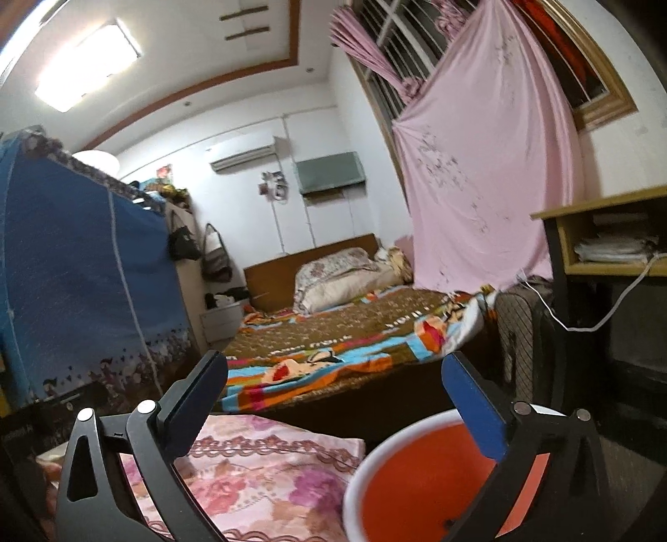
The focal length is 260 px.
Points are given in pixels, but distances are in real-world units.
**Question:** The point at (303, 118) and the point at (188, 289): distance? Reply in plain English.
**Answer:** Around 2.33 metres.

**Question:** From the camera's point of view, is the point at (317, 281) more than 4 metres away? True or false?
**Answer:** False

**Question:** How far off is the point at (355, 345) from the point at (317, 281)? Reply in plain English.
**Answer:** It comes to 1.26 metres.

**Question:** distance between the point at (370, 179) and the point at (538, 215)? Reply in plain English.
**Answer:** Roughly 2.27 metres.

